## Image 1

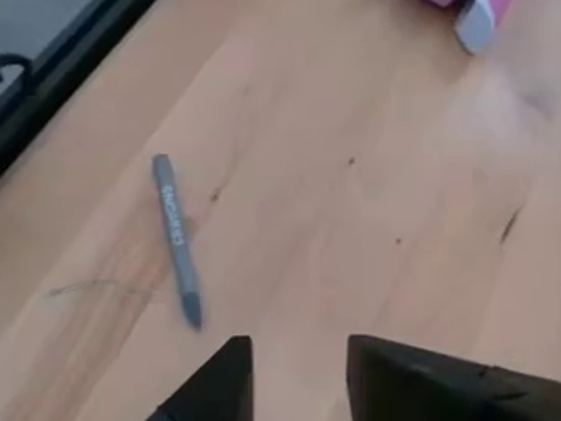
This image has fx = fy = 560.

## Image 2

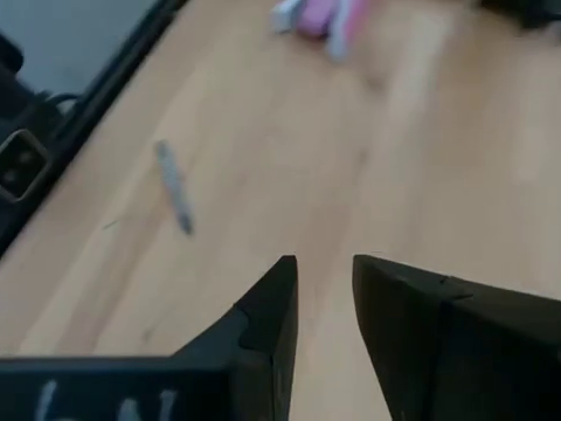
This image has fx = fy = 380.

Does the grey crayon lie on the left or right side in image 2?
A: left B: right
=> A
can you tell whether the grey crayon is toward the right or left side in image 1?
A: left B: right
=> A
